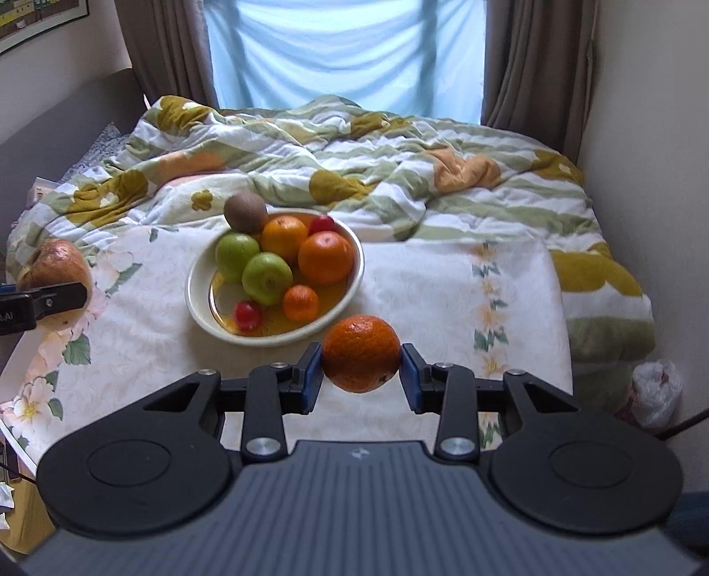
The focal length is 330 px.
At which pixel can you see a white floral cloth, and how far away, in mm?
(443, 293), 351 mm

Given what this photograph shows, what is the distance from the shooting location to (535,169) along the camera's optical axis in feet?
2.926

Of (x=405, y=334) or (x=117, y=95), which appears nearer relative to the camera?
(x=405, y=334)

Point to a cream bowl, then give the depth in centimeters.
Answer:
(200,306), 32.0 centimeters

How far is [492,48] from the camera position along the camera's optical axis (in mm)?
1003

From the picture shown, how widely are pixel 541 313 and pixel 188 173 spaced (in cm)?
99.2

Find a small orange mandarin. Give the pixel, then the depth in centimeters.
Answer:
(361, 352), 12.2 centimeters

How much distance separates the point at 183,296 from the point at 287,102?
1407 mm

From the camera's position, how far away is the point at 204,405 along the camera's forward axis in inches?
2.82

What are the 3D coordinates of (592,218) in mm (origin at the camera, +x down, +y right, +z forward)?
(-141, 609, 701)

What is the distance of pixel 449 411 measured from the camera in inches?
2.82

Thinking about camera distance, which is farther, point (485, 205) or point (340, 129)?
point (340, 129)

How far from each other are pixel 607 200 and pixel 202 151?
1.320m

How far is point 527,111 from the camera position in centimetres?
111.7

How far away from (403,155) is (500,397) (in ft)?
3.007

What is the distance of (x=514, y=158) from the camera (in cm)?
88.9

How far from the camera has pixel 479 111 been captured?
4.396 ft

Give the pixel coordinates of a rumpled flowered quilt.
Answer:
(355, 151)

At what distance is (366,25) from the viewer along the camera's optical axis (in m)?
1.144

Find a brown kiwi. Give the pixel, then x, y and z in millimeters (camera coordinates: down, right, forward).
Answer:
[245, 212], at (-69, -130, 360)

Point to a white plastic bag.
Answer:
[656,390]

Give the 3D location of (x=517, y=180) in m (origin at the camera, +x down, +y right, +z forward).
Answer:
(-0.259, 0.447, 0.834)

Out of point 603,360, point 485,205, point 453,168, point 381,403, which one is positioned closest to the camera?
point 381,403
